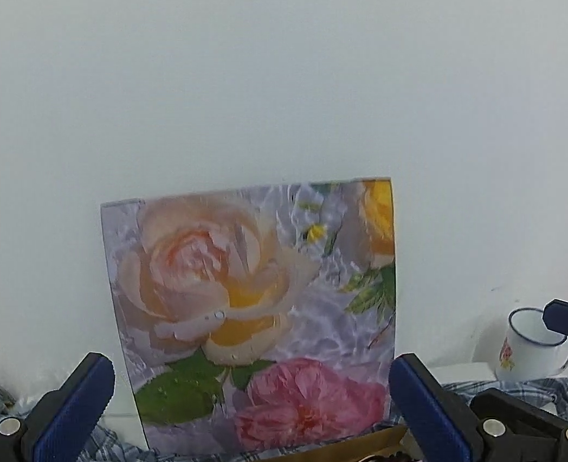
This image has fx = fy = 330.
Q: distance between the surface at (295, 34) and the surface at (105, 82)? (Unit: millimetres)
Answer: About 193 millimetres, straight-line.
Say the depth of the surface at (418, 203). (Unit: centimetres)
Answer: 37.9 centimetres, roughly.
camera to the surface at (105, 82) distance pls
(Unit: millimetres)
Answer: Around 270 millimetres.
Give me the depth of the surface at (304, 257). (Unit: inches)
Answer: Close to 12.7 inches.
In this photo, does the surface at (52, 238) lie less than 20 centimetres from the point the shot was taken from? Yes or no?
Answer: No
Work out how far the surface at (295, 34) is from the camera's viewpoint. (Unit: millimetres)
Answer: Roughly 298 millimetres.
